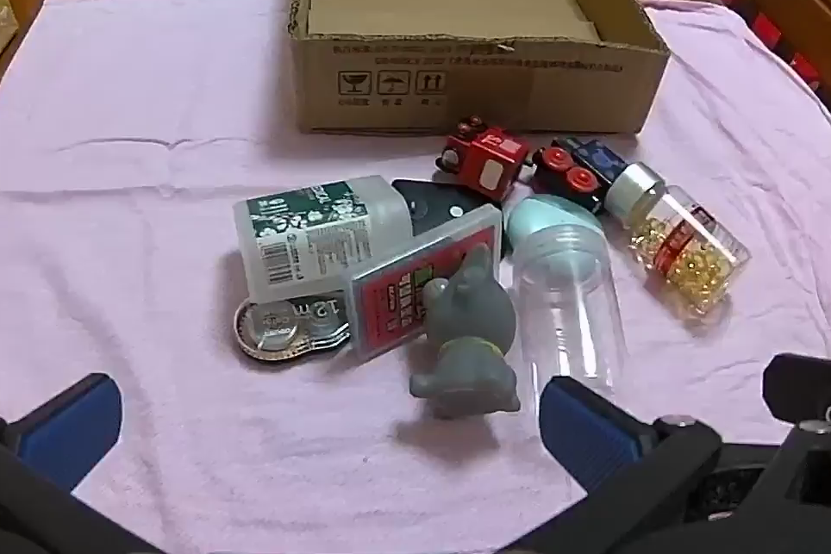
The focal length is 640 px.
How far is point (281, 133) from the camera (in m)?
0.429
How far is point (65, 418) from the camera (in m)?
0.114
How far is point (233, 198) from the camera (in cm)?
38.8
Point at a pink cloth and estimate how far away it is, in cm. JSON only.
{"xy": [82, 245], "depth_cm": 36.4}
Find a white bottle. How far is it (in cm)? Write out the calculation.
Location: (303, 242)
Opposite edges: (241, 254), (412, 223)
Size in the image = sqrt((412 - 241)**2 + (254 - 223)**2) = 174 px
True size ~ 8.2 cm
Distance from the camera = focal length * true size / size in the image = 640 * 8.2 / 174 = 30.2 cm
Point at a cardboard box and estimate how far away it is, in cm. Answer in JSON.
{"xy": [427, 13], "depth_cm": 51.2}
